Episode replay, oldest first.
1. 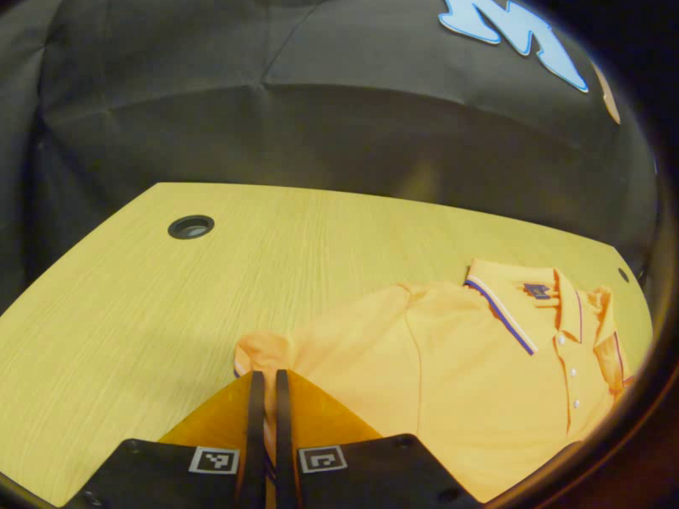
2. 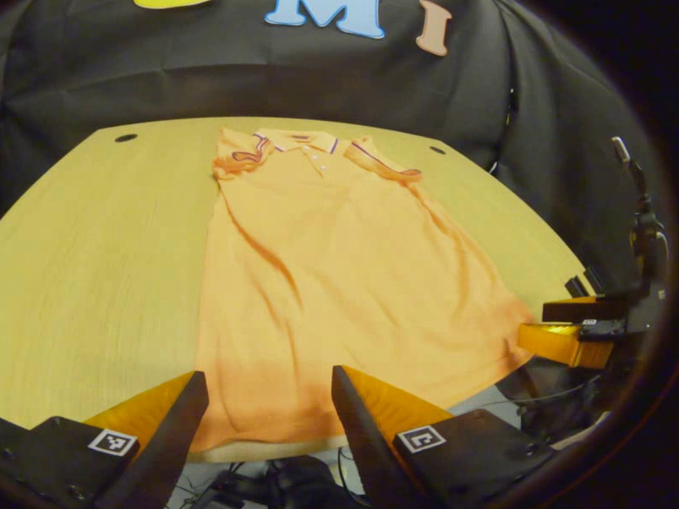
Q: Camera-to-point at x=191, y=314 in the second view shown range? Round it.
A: 21 centimetres from the camera.
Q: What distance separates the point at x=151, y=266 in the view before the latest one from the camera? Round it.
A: I'd say 21 centimetres.
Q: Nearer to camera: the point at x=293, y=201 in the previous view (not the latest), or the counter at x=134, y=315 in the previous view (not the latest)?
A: The counter at x=134, y=315 in the previous view (not the latest), I think.
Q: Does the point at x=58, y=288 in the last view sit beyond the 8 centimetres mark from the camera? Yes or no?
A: Yes
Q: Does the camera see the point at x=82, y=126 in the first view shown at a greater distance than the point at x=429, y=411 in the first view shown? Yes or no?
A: Yes
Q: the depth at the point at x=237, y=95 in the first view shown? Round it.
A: 33 centimetres from the camera.
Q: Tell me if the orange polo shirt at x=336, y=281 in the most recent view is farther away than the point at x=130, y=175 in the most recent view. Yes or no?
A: No
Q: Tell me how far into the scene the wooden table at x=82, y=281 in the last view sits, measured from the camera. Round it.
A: About 19 centimetres from the camera.
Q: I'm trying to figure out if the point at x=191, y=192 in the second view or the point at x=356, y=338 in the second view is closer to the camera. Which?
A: The point at x=356, y=338 in the second view, it seems.
